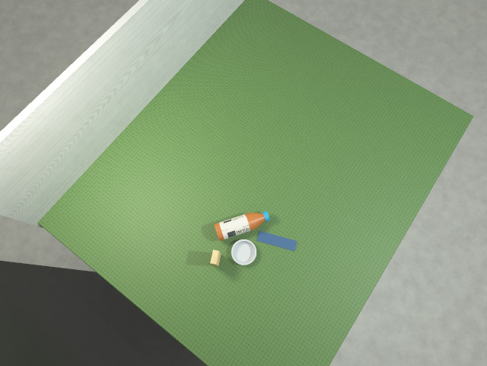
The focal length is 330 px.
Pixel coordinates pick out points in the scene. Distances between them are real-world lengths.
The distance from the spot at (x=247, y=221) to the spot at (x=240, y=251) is 3.8 inches.
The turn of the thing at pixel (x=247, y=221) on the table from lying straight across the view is 18°.
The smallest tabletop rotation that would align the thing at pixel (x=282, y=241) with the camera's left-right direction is 16°.
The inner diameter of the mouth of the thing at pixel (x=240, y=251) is 2.6 inches.
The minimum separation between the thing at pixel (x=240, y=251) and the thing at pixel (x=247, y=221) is 0.6 inches.
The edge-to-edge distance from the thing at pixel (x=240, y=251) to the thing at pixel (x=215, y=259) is 1.2 inches.
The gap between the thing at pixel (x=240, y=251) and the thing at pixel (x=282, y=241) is 0.7 inches.
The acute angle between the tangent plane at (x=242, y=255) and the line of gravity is 90°.
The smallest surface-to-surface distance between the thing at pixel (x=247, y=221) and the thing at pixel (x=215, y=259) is 1.3 inches.
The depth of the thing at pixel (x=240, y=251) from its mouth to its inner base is 0.6 inches.
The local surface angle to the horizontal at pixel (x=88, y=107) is 90°.
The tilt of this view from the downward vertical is 18°.
